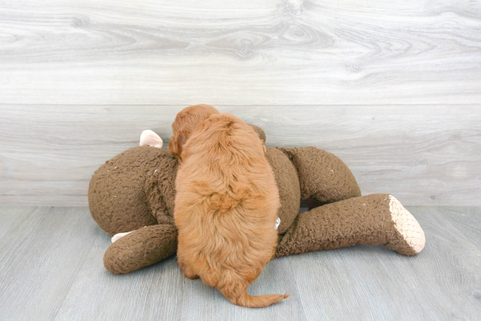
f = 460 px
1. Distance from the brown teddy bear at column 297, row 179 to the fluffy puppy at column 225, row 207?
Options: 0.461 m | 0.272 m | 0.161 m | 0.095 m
0.272 m
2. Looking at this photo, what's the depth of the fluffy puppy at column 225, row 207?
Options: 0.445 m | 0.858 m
0.858 m
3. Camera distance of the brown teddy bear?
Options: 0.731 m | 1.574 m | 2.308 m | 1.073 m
1.073 m
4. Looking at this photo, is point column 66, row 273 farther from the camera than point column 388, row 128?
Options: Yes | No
No
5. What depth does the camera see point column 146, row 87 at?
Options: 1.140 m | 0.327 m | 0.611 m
1.140 m
